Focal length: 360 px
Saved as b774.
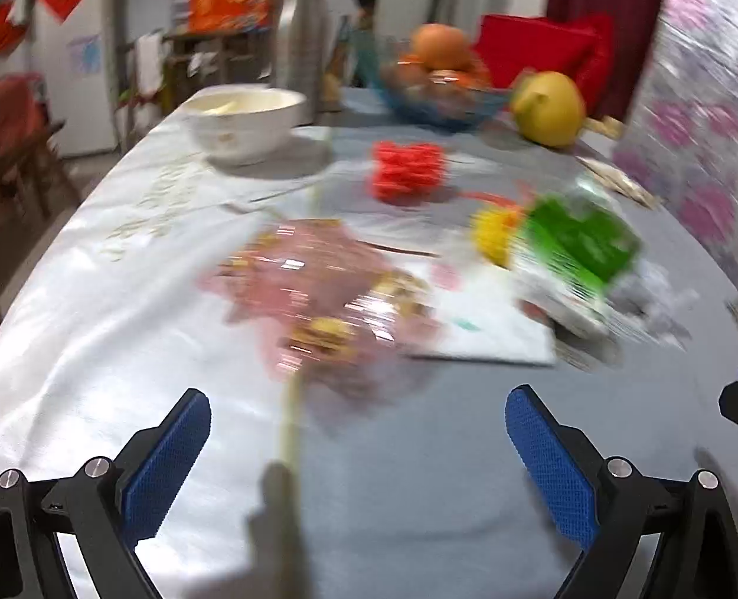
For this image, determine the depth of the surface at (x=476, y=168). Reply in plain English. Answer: The range from the camera to the surface at (x=476, y=168) is 15 inches.
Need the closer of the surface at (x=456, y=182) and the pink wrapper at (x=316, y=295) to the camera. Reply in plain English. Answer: From the camera's viewpoint, the closer of the surface at (x=456, y=182) and the pink wrapper at (x=316, y=295) is the pink wrapper at (x=316, y=295).
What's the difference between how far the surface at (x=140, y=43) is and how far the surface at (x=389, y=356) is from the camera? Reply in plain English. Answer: The surface at (x=140, y=43) is farther from the camera than the surface at (x=389, y=356) by 43 inches.
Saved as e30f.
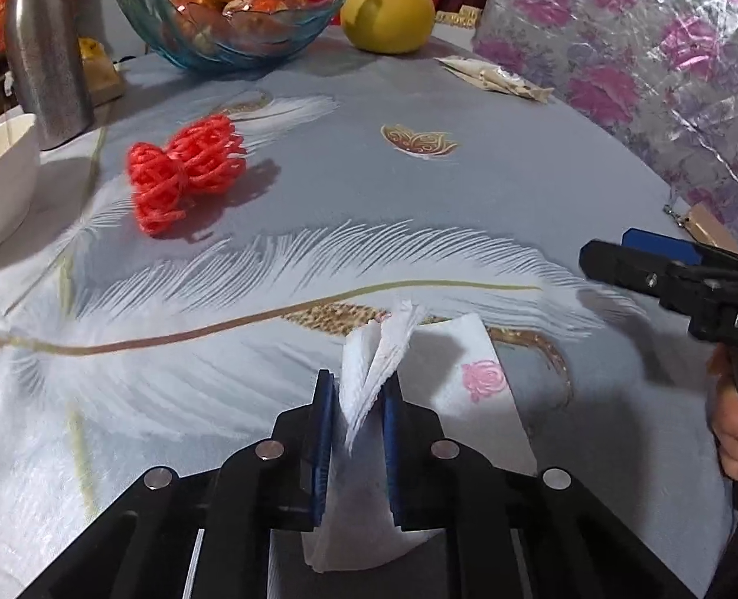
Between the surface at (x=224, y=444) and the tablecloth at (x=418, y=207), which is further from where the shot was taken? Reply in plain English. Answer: When the tablecloth at (x=418, y=207) and the surface at (x=224, y=444) are compared by camera distance, the farther is the tablecloth at (x=418, y=207).
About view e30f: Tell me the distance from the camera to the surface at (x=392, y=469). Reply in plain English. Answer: The surface at (x=392, y=469) appears at a camera distance of 3 inches.
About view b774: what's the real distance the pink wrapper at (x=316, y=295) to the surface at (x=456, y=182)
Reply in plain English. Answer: A string stretched from the pink wrapper at (x=316, y=295) to the surface at (x=456, y=182) would measure 9 inches.
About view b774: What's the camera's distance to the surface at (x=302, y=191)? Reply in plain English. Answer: From the lens, the surface at (x=302, y=191) is about 11 inches away.
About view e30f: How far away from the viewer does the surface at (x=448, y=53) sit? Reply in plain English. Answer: The distance between the camera and the surface at (x=448, y=53) comes out to 18 inches.
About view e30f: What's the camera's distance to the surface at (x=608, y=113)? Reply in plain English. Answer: The distance between the lens and the surface at (x=608, y=113) is 18 inches.
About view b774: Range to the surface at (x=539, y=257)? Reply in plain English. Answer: Measured from the camera, the surface at (x=539, y=257) is 9 inches away.
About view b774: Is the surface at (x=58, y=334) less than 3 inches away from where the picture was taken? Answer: no
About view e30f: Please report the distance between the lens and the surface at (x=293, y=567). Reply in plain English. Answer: The distance from the camera to the surface at (x=293, y=567) is 4 inches.
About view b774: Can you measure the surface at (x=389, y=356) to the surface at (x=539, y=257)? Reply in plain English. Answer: The surface at (x=389, y=356) and the surface at (x=539, y=257) are 5 inches apart.
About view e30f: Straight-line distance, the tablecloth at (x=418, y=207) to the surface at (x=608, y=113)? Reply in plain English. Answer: The direct distance between the tablecloth at (x=418, y=207) and the surface at (x=608, y=113) works out to 20 inches.
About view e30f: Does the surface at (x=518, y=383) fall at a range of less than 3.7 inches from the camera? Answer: no
